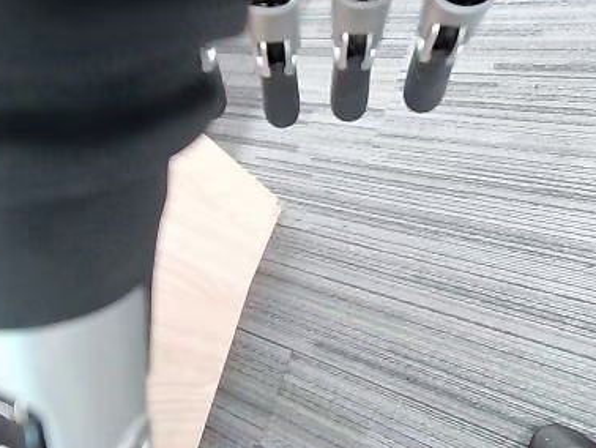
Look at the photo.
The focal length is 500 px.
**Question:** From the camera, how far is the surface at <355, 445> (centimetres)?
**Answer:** 60.1 centimeters

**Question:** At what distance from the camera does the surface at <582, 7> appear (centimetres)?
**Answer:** 72.8 centimeters

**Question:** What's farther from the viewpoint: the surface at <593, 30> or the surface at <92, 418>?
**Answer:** The surface at <593, 30>

